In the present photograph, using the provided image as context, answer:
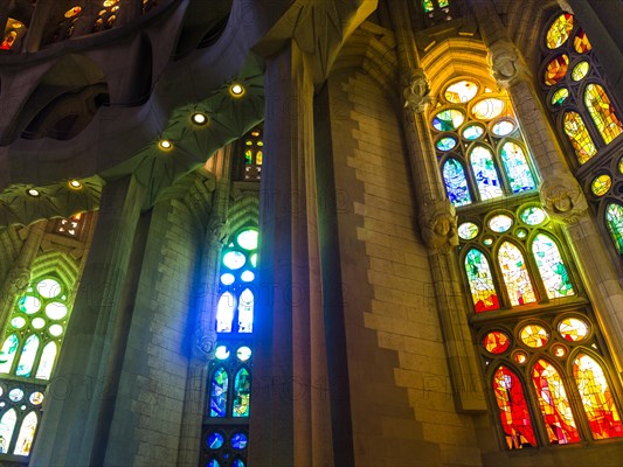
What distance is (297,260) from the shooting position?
6.06 meters

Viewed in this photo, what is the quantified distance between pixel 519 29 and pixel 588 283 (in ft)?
20.1

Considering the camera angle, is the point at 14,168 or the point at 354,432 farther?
the point at 14,168

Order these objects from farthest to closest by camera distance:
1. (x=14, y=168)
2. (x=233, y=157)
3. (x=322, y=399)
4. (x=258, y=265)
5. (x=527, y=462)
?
1. (x=233, y=157)
2. (x=14, y=168)
3. (x=527, y=462)
4. (x=258, y=265)
5. (x=322, y=399)

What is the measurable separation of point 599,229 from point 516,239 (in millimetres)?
1698

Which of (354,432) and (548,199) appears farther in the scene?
(548,199)

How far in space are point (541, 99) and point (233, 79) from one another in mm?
6543

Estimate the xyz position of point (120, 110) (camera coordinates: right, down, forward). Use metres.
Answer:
(-4.29, -2.77, 10.89)

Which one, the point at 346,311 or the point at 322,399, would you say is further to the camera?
the point at 346,311

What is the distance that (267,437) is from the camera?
5.07 meters

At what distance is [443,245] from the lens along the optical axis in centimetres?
906

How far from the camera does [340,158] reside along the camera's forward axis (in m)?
9.23

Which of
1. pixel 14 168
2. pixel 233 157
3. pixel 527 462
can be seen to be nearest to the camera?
pixel 527 462

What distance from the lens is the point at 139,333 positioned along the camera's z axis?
11142 millimetres

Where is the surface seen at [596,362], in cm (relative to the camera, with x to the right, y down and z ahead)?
(491, 222, 847)

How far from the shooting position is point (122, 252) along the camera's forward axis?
32.3 ft

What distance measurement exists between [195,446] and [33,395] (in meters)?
6.43

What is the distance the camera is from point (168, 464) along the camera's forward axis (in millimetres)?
11067

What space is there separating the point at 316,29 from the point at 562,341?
7005mm

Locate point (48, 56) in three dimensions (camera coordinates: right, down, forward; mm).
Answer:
(-7108, -4784, 13061)

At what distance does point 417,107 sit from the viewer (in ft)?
34.8

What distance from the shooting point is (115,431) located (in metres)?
9.53

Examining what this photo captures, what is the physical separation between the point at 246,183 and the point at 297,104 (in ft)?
29.1
